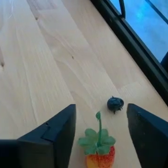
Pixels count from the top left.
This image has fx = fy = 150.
Prompt: Estimate the gripper-frame move that brings the fingertips to the red strawberry seen at column 97, row 149.
Response: 0.1 cm to the left, 2.3 cm down and 1.2 cm back from the fingertips.

Prompt: From where this photo was taken, how far away is the dark berry seen at column 114, row 103?
Response: Roughly 13.9 cm.

Prompt: From the wrist camera, does the dark berry seen at column 114, row 103 show up left or right of the gripper?
Response: Hmm, right.

